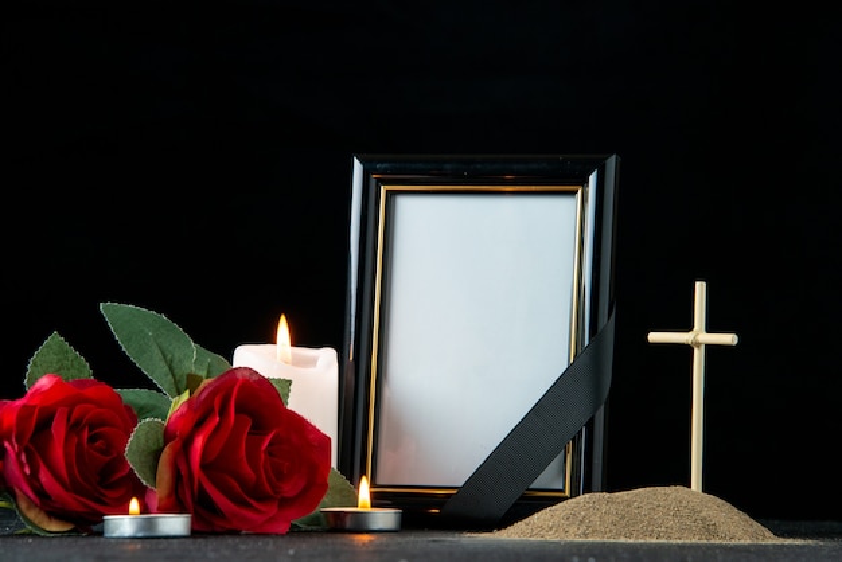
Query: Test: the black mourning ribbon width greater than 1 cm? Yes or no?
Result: yes
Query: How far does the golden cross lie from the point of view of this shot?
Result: ~112.7 cm
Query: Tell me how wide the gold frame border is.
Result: ~10.4 cm
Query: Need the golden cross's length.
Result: ~10.5 cm
